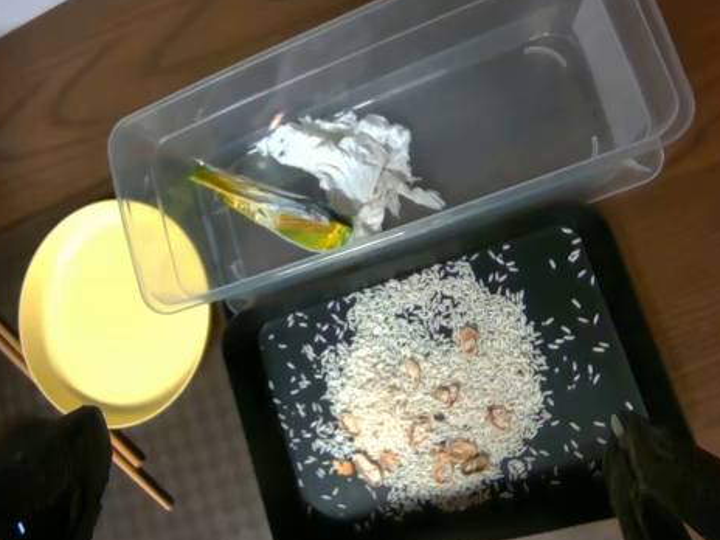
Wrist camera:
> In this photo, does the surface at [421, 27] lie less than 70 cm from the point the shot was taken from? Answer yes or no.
Yes.
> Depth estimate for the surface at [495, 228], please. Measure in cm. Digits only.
35.6
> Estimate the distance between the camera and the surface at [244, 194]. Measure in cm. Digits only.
36.5
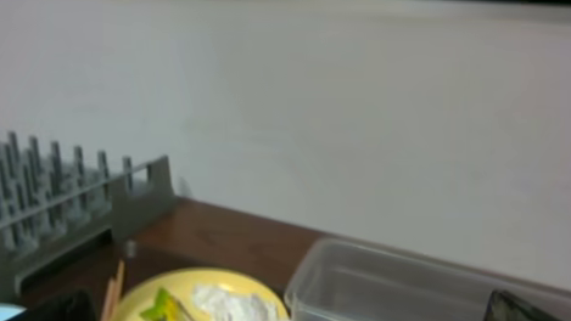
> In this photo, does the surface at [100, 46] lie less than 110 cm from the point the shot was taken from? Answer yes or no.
Yes.
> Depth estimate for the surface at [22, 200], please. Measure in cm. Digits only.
61.4
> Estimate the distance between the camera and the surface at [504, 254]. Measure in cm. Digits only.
56.8
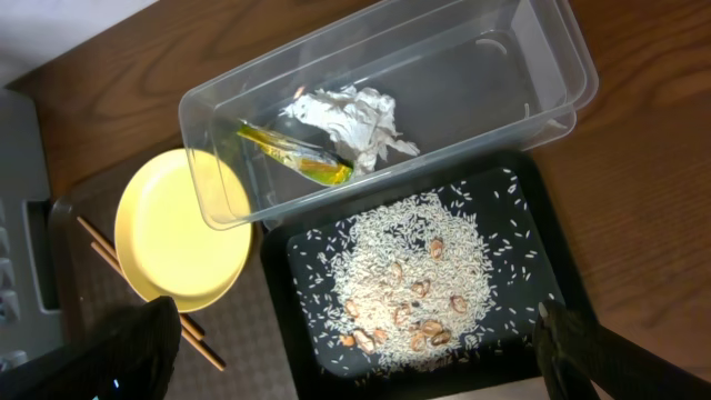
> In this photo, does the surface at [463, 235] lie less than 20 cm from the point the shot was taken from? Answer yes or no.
No.
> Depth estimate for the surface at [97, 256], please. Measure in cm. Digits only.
46.1
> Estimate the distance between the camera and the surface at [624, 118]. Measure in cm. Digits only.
32.2
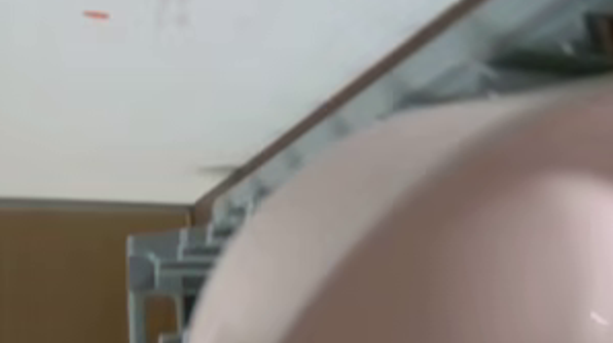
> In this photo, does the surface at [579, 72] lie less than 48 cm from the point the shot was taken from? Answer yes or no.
Yes.
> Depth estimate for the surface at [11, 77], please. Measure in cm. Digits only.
36.8
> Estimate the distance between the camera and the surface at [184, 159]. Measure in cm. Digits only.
53.1
